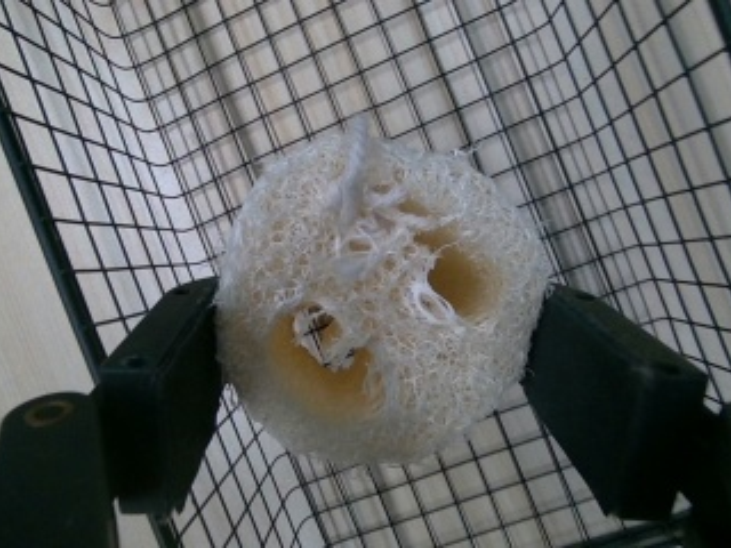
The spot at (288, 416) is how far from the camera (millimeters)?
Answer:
Around 80 millimeters.
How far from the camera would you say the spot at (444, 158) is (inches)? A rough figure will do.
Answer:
It's about 3 inches away.
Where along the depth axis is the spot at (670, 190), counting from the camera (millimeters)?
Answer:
Around 174 millimeters.
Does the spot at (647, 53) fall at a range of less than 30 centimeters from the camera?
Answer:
Yes.
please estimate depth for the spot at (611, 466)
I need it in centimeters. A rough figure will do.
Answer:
7 centimeters.
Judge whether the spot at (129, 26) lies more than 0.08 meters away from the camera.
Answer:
Yes.
